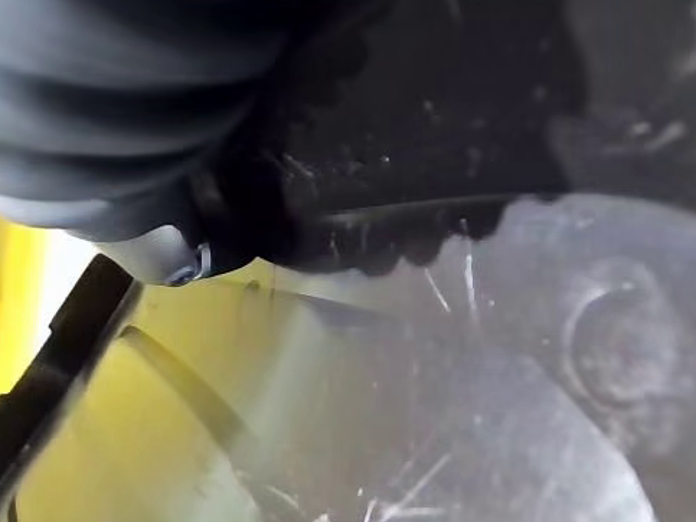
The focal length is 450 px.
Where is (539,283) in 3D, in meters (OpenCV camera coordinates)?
(0.021, 0.002, 0.050)

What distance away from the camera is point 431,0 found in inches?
2.17

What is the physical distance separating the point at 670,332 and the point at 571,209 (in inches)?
0.61

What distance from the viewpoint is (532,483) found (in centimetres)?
4.4

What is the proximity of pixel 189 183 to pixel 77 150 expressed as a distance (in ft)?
0.064

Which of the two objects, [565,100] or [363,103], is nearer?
[565,100]

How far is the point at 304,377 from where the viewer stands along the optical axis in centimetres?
6.8

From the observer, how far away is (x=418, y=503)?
0.165ft

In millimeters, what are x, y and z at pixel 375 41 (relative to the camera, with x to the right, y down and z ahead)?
(4, -33, 67)

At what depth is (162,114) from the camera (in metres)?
0.065

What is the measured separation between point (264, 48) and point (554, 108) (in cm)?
3.8

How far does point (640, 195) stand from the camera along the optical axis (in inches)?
1.82

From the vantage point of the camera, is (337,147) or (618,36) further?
(337,147)

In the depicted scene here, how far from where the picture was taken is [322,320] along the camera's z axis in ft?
0.228

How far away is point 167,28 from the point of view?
5.6 centimetres

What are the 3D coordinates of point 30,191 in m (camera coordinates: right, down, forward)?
(-0.047, -0.010, 0.068)

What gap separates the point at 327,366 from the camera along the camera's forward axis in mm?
65

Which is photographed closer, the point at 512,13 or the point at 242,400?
the point at 512,13

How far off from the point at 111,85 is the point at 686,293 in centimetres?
7.0

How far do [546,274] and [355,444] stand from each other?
31 millimetres

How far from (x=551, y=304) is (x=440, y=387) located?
1.5cm
